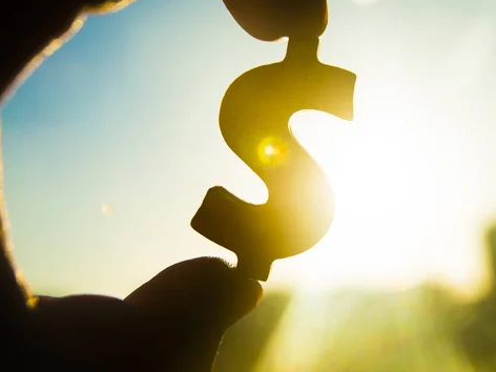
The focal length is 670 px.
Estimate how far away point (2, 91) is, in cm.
8.2
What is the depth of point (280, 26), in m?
0.120
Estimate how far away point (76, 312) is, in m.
0.094
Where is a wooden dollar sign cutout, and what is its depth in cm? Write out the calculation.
Pixel: (275, 160)
Edge pixels: (248, 275), (303, 40)
Apparent size = sqrt((303 - 248)**2 + (275 - 40)**2) = 241 px
True size ~ 4.5 cm
Distance = focal length * true size / apparent size = 670 * 4.5 / 241 = 12.5 cm
